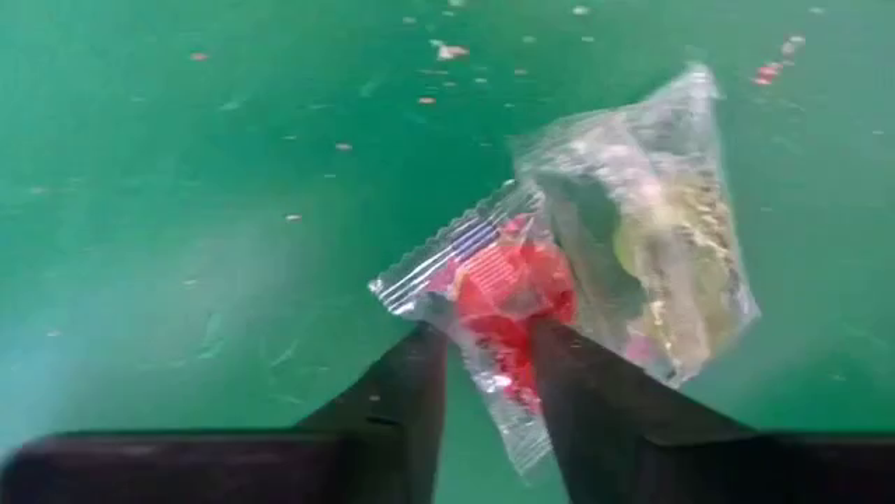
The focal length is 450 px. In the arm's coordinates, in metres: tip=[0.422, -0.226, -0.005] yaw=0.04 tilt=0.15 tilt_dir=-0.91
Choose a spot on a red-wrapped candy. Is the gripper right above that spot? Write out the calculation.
Red-wrapped candy: pixel (505, 297)
Going straight down, the gripper lands at: (493, 335)
Gap right in the image ≈ 0.001 m
Gap up in the image ≈ 0.015 m
Image right, in the arm's axes = (cos(yaw), sin(yaw)) = (cos(0.04), sin(0.04)) = (0.999, 0.040)
Image up, in the arm's axes = (-sin(yaw), cos(yaw)) = (-0.040, 0.999)
Move = gap right · image right + gap up · image up = 0.001 · (0.999, 0.040) + 0.015 · (-0.040, 0.999) = (0.000, 0.015) m
Goal = tip + move = (0.422, -0.226) + (0.000, 0.015) = (0.422, -0.211) m
Length of the move = √(0.000² + 0.015²) = 0.015 m
Lined up (within 0.02 m)? 0.015 < 0.02, so yes
